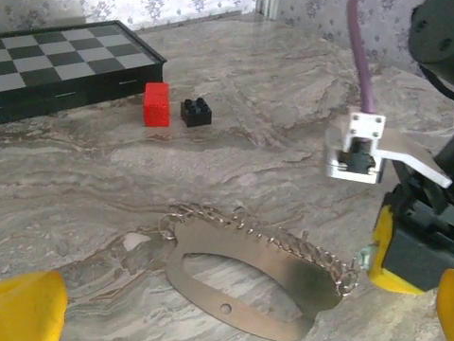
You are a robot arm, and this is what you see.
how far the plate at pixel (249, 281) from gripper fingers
214 millimeters
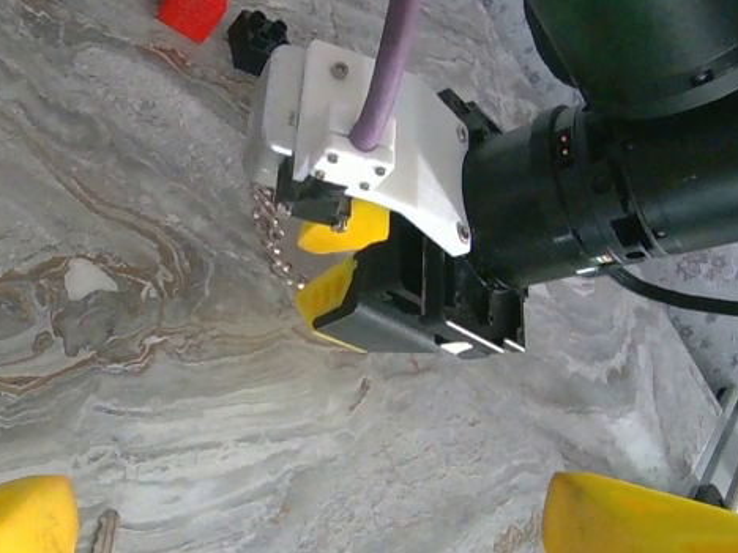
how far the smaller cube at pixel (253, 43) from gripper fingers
326 millimeters
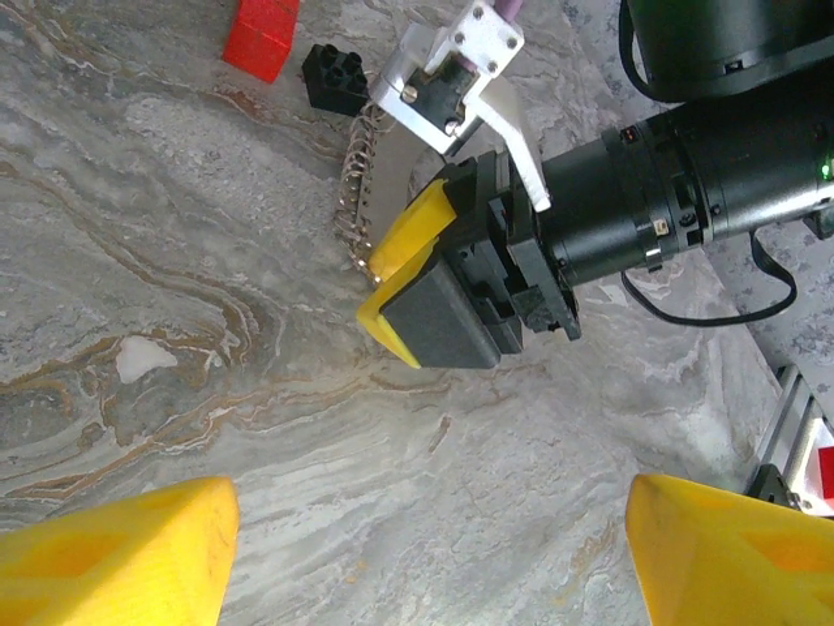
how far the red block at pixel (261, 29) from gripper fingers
266 millimeters
